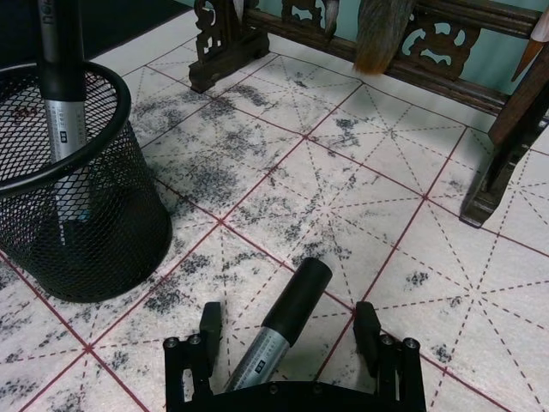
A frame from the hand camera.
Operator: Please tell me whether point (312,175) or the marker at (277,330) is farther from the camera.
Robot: point (312,175)
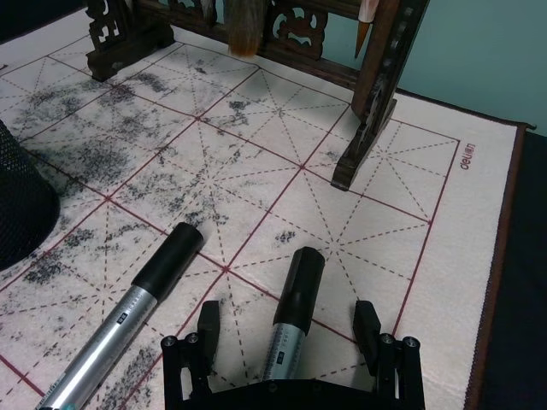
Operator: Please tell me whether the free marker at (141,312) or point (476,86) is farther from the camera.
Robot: point (476,86)
